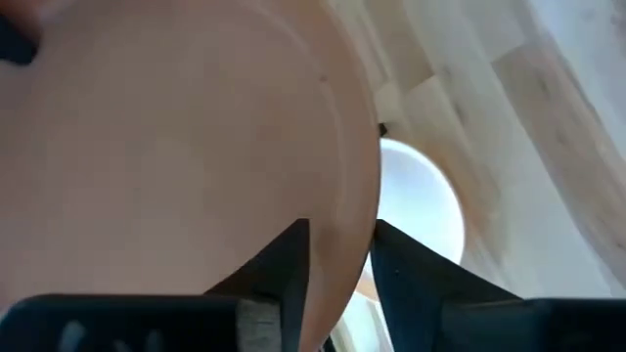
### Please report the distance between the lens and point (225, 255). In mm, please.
126

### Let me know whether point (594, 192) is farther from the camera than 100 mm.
yes

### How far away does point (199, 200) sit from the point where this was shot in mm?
130

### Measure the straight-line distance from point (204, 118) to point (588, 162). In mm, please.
274

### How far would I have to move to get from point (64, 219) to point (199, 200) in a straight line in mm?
60

